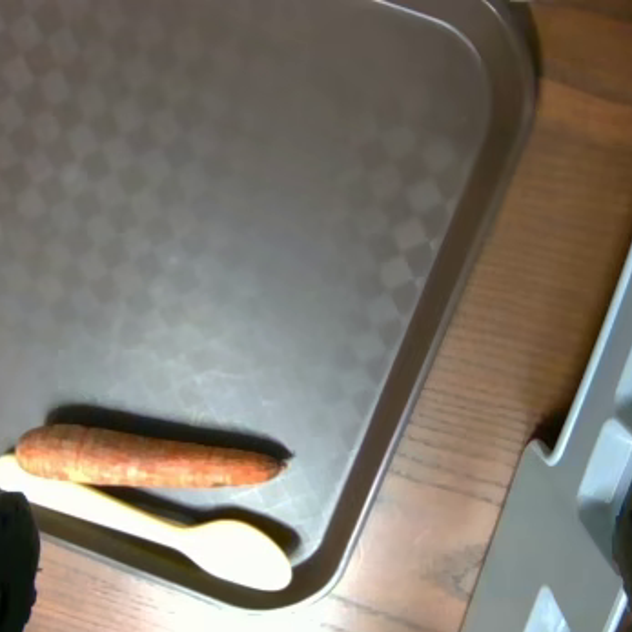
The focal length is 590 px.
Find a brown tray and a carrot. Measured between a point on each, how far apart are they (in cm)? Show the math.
Brown tray: at (112, 212), depth ≈ 26.9 cm
Carrot: at (95, 456), depth ≈ 27.3 cm
Difference across the image ≈ 11.3 cm
Depth difference = 27.3 - 26.9 = 0.4 cm
Total distance = √(difference across the image² + depth difference²) = √(11.3² + 0.4²) = 11.3 cm
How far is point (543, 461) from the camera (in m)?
0.25
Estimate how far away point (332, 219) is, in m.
0.26
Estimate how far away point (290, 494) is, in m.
0.29
